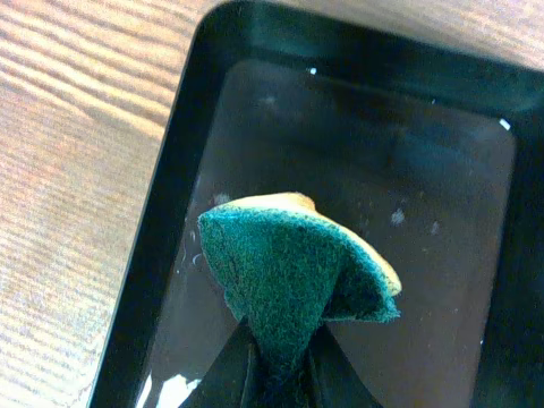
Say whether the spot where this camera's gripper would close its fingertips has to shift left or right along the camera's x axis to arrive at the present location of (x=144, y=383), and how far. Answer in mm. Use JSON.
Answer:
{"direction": "left", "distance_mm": 67}

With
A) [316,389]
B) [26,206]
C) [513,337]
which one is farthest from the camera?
[26,206]

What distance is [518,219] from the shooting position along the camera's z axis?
0.633ft

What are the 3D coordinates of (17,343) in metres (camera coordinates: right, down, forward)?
(-0.132, 0.073, 0.192)

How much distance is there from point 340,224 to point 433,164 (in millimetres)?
62

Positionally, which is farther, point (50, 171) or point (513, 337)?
point (50, 171)

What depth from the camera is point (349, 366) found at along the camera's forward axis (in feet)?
0.219

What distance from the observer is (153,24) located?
0.212 metres

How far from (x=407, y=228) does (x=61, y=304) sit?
0.188 meters

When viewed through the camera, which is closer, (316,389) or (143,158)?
(316,389)

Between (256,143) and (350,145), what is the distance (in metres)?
0.052

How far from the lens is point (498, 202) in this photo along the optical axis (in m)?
0.200

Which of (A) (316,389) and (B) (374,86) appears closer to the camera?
(A) (316,389)

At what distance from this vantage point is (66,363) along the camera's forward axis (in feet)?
0.628

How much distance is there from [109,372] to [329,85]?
18.6 centimetres

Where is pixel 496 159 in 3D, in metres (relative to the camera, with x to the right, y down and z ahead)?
(0.126, -0.025, 0.202)

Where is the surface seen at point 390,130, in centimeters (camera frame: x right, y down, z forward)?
(6.6, -4.1, 20.4)

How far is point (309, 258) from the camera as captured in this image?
8.0cm

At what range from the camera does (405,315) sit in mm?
192

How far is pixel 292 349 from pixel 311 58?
16.9 cm

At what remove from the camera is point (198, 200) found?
19.9 cm

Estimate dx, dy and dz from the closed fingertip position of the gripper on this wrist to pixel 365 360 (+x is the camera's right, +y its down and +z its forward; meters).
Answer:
(0.047, 0.048, 0.095)

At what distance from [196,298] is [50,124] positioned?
0.126 m

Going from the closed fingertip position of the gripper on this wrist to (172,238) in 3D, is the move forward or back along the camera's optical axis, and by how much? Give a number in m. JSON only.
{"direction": "forward", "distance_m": 0.100}

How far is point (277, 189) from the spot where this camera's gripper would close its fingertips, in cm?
11.3

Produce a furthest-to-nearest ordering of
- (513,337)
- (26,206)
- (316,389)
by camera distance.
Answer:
(26,206)
(513,337)
(316,389)

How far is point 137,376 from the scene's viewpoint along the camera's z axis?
186 millimetres
